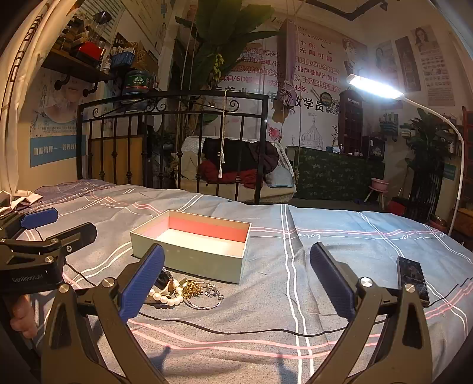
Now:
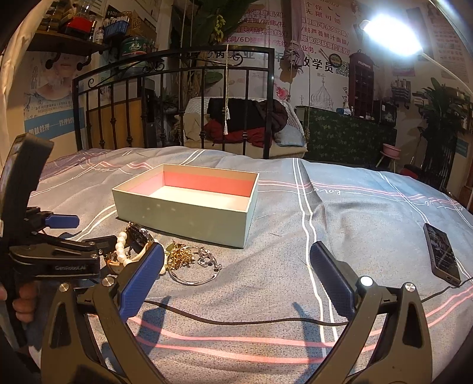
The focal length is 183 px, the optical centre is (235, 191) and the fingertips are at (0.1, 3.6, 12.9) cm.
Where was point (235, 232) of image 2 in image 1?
[233, 271]
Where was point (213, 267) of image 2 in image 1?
[217, 297]
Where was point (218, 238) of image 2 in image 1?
[220, 276]
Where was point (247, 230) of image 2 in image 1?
[242, 270]
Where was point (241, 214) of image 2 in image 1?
[238, 259]
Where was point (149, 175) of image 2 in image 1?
[158, 220]
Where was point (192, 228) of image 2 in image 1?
[199, 267]
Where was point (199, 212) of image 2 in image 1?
[204, 255]
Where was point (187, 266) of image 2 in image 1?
[197, 296]
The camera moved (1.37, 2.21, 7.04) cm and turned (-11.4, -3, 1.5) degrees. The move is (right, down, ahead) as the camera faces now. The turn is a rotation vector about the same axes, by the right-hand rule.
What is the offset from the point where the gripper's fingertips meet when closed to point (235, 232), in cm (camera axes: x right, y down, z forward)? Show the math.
Match in image 1: (233, 271)
Lens distortion: small
Without the rotation = (233, 271) rotated by (11.4, 3, -1.5) degrees = (244, 231)
Disparity in x = 244 − 235 = 9 px, too small to triangulate
Estimated depth ≈ 19.9 cm
Right of the camera = (x − centre x) × depth ÷ focal length = (235 − 235) × 19.9 ÷ 183 = 0.0 cm
Down from the camera = (y − centre y) × depth ÷ focal length = (232 − 191) × 19.9 ÷ 183 = 4.5 cm
From the fingertips = (right, down, depth) − fingertips = (0.0, 4.5, 19.9) − (0.1, 3.6, 12.9) = (-0.1, 0.9, 7.0) cm
Is that point where the fingertips would close? no
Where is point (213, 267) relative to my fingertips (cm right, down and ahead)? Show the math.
Match in image 1: (217, 297)
Lens distortion: significant, but it mostly cancels in the depth
Without the rotation = (217, 297) rotated by (11.4, 3, -1.5) degrees = (230, 253)
Disparity in x = 230 − 213 = 17 px
Pixels from centre = 230 − 235 = -5 px
Depth = (focal length × move right − pixels from centre × move ahead) ÷ disparity = (183 × 1.37 − (-5) × 7.04) ÷ 17 = (250.71 − (-35.2)) ÷ 17 = 285.91 ÷ 17 = 16.8 cm
Right of the camera ≈ -2.2 cm
Down from the camera ≈ 7.5 cm
From the fingertips = (right, down, depth) − fingertips = (-2.2, 7.5, 16.8) − (0.1, 3.6, 12.9) = (-2.3, 3.9, 3.9) cm
Is that point where the fingertips would close? no
